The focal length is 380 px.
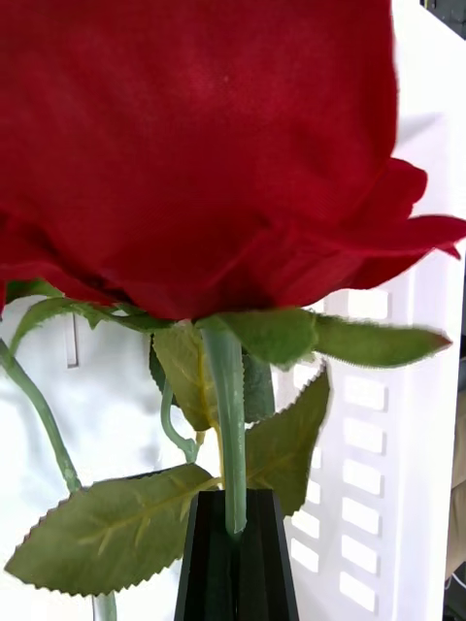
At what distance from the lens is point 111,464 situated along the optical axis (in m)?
0.196

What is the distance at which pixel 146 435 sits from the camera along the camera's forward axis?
0.207 meters

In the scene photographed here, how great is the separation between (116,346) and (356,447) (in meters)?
0.154

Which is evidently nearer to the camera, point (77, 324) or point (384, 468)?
point (77, 324)

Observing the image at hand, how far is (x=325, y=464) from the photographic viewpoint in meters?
0.247

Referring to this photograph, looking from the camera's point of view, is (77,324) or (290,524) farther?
(290,524)

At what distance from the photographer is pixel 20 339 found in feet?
0.534

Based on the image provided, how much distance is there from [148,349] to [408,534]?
17.5 cm

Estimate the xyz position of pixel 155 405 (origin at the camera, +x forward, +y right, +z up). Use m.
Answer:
(0.209, -0.039, -0.051)

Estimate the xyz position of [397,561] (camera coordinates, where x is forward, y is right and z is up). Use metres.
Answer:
(0.213, 0.096, -0.141)

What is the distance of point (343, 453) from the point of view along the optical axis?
237mm

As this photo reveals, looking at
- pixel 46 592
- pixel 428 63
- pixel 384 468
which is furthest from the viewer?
pixel 384 468

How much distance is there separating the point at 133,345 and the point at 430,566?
0.640 feet

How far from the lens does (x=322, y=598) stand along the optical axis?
25.5 cm

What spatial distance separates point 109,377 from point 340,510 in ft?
0.552

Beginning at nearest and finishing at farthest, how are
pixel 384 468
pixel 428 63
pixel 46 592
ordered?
pixel 428 63
pixel 46 592
pixel 384 468

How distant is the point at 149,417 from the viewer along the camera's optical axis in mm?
207

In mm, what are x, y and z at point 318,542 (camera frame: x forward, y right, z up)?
(255, 61, -156)

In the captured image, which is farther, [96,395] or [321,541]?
[321,541]

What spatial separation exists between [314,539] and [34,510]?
0.181 m

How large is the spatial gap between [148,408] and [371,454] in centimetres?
13.2

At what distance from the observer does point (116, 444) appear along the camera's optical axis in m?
0.197

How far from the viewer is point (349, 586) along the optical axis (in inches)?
9.40
